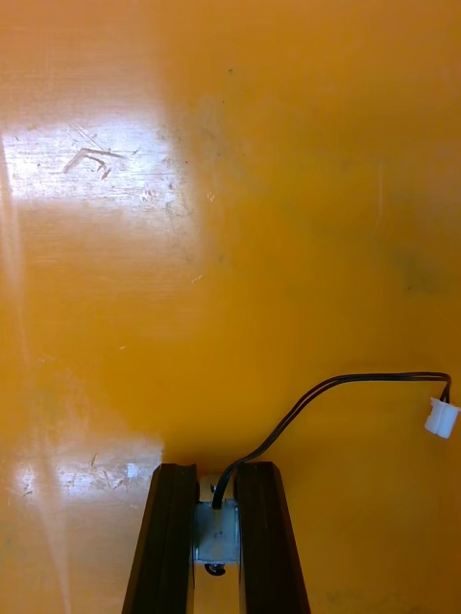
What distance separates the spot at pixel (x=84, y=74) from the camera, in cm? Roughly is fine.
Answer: Estimated at 8 cm.
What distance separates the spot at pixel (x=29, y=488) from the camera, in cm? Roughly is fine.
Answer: Estimated at 10 cm.
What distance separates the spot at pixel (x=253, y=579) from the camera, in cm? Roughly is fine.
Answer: Estimated at 7 cm.
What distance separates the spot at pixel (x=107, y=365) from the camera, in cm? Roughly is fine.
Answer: Estimated at 10 cm.
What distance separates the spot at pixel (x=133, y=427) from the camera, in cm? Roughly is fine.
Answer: Estimated at 10 cm.
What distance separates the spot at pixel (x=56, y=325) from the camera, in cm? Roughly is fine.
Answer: Estimated at 9 cm.
